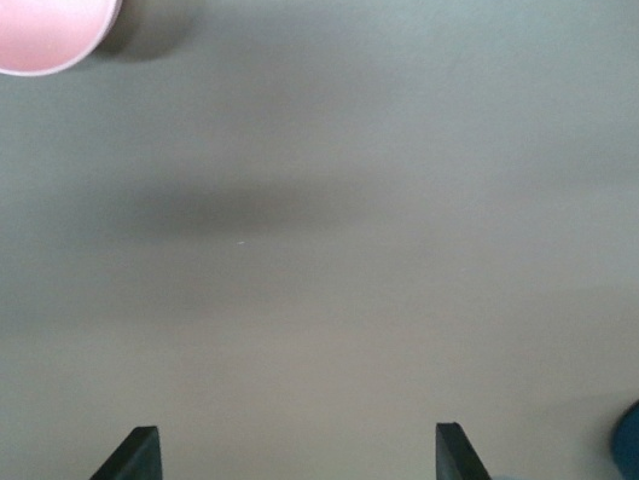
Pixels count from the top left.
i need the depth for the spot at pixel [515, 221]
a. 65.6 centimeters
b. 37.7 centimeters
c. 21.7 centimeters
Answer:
b
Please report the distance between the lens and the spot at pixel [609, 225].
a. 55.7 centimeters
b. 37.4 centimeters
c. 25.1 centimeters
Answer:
b
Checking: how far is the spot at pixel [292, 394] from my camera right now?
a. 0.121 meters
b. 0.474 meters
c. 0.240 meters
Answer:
b
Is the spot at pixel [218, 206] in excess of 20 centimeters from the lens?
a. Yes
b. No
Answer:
a
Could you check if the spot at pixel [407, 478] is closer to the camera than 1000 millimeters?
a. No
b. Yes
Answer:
b
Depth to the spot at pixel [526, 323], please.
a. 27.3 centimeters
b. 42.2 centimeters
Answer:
b
